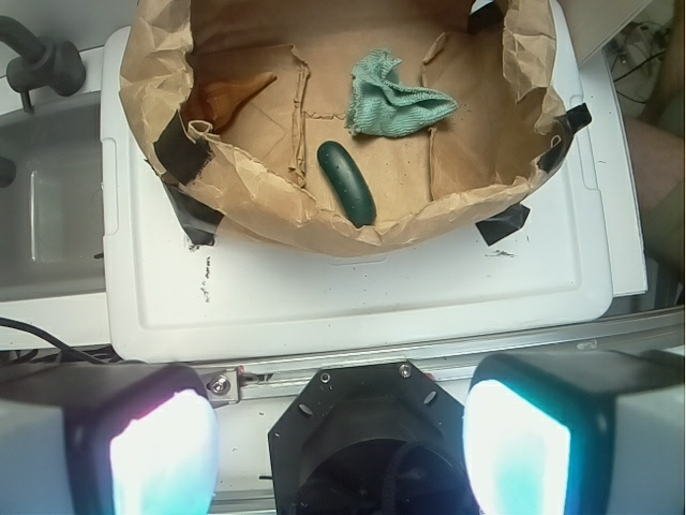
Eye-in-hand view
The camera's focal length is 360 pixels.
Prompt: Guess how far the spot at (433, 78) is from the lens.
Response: The depth is 11.3 in.

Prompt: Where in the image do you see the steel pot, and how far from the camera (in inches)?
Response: I can't answer that: there isn't a steel pot in the photo.

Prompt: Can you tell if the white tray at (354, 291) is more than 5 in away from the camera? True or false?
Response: True

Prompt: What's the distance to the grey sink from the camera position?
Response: Maybe 13.6 in.

